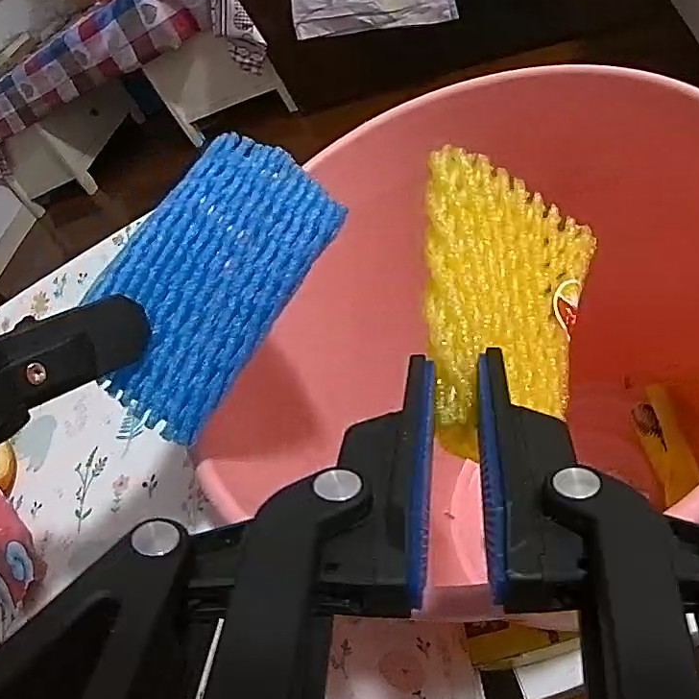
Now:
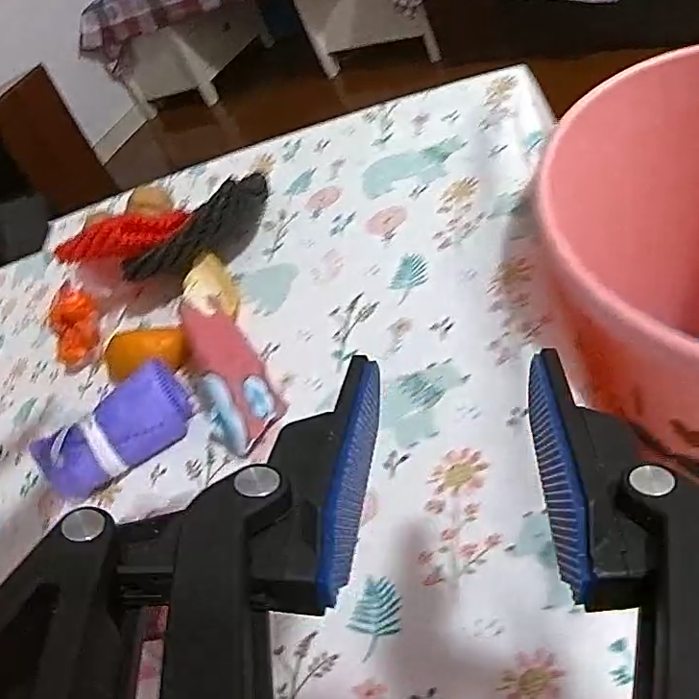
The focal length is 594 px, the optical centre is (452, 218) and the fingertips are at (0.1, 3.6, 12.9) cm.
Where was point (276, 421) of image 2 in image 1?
[36, 583]
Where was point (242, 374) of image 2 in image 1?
[3, 540]
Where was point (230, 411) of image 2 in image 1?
out of view
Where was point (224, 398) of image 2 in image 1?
out of view
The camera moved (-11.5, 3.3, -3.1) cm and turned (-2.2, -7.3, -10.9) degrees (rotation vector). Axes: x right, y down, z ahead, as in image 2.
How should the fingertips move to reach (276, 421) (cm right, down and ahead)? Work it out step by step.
Same point in image 1: (36, 583)
Lens distortion: too large to triangulate
Depth ≈ 24.6 cm
Right of the camera ≈ -7.9 cm
Down from the camera ≈ 9.1 cm
From the fingertips = (right, down, depth) - fingertips = (-7.9, 9.1, 24.6) - (0.1, 3.6, 12.9) = (-8.0, 5.5, 11.7) cm
Between the fingers? no
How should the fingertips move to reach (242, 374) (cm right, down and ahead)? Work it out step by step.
Same point in image 1: (3, 540)
Lens distortion: too large to triangulate
Depth ≈ 24.9 cm
Right of the camera ≈ -9.5 cm
Down from the camera ≈ 7.1 cm
From the fingertips = (right, down, depth) - fingertips = (-9.5, 7.1, 24.9) - (0.1, 3.6, 12.9) = (-9.6, 3.5, 12.0) cm
Between the fingers? no
